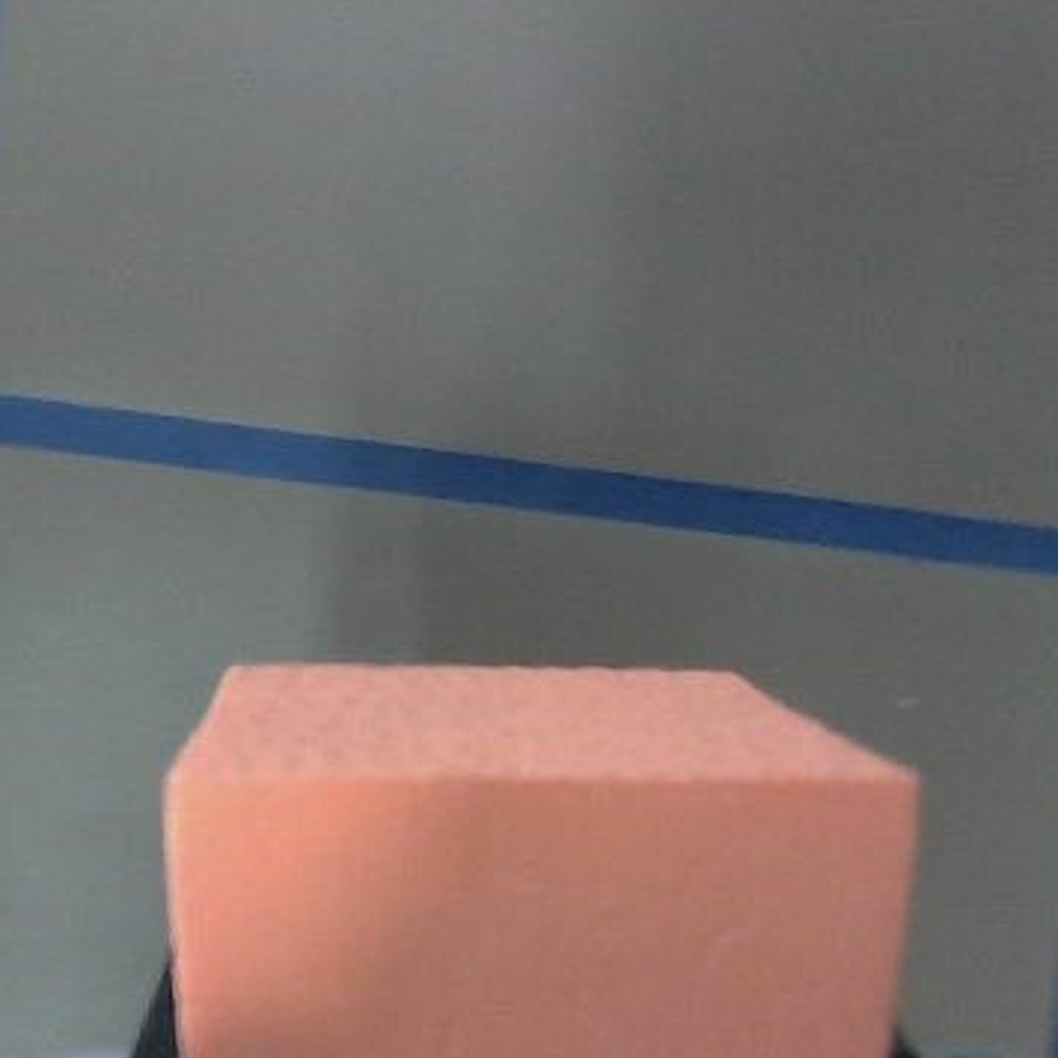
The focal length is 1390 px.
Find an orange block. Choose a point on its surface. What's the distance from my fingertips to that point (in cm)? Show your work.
Where the fingertips would meet: pixel (498, 973), depth: about 15.9 cm
Orange block: pixel (542, 940), depth: about 10.5 cm
Forward = object depth - fingertip depth = 10.5 - 15.9 = -5.4 cm
Right of the fingertips: about -0.1 cm
Down from the fingertips: about -1.6 cm
Total distance = sqrt(forward^2 + right^2 + down^2) = sqrt((-5.4)^2 + (-0.1)^2 + (-1.6)^2) = 5.6 cm
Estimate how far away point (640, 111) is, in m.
0.279
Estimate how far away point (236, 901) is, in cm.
10.6
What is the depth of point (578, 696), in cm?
14.1
